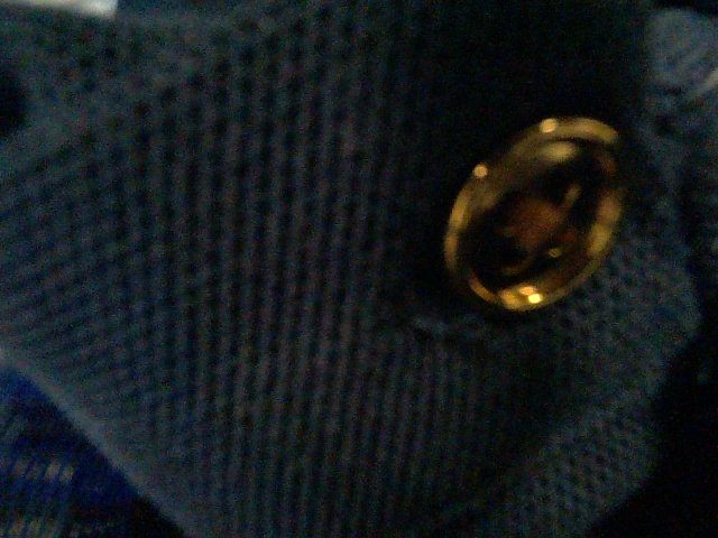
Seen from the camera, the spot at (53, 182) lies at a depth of 5.0 centimeters.
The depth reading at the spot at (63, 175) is 5.0 centimeters.
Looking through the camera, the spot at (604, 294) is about 6.2 centimeters away.
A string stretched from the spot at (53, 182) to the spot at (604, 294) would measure 7.0 centimeters.
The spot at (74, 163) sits 4.9 centimeters from the camera.
